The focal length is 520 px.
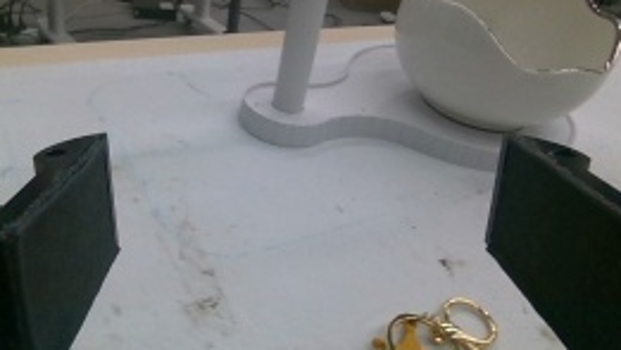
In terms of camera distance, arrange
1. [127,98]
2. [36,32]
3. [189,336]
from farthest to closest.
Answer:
[36,32] > [127,98] > [189,336]

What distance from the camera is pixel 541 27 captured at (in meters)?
0.38

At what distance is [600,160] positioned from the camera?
384mm

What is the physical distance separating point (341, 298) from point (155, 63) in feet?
0.76

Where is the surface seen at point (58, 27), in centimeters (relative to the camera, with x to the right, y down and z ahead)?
(-83.6, -48.9, 162.0)

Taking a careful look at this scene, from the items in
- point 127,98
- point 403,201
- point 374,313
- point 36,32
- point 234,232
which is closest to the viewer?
point 374,313

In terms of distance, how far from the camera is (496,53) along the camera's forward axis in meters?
0.30

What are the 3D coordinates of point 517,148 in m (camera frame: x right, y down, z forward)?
(0.039, -0.005, 0.101)

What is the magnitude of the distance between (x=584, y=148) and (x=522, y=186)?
335 mm

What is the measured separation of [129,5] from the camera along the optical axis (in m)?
2.10

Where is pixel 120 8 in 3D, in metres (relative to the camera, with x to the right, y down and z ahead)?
(-0.795, -0.696, 2.067)

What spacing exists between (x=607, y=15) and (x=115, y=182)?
326 mm

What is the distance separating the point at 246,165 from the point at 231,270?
7.9 cm

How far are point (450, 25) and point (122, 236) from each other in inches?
8.58

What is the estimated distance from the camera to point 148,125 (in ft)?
0.98

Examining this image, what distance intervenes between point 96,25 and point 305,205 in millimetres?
1909

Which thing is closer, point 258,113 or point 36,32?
point 258,113

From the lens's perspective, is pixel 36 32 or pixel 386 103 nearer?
pixel 386 103

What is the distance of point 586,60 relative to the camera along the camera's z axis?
355 millimetres

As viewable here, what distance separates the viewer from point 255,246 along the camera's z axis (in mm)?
238

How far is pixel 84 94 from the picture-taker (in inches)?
12.29

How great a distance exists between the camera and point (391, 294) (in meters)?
0.23

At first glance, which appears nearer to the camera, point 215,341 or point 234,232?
point 215,341
